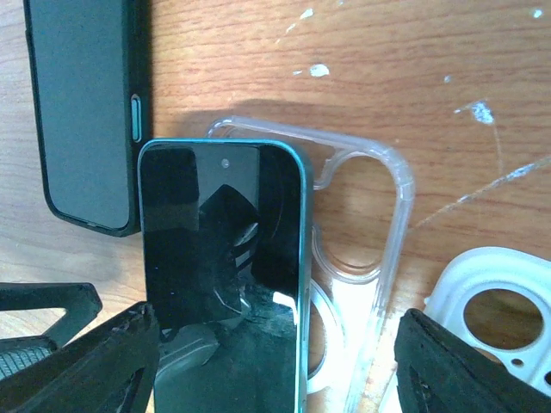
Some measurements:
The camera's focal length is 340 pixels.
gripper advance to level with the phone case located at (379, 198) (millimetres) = 24
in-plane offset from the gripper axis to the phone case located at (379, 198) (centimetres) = 3.0 right / 2.7 up
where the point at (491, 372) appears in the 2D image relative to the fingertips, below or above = below
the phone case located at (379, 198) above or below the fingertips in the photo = above
